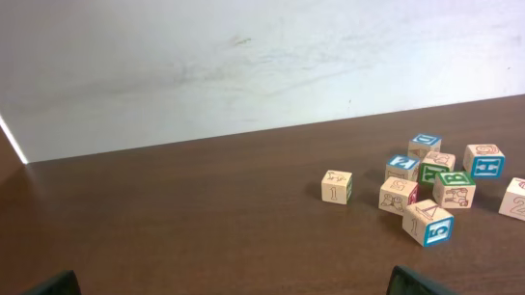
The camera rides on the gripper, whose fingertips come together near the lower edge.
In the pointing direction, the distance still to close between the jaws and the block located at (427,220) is 17.7 cm.
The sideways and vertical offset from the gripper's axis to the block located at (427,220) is 18.2 cm right and 9.8 cm down.
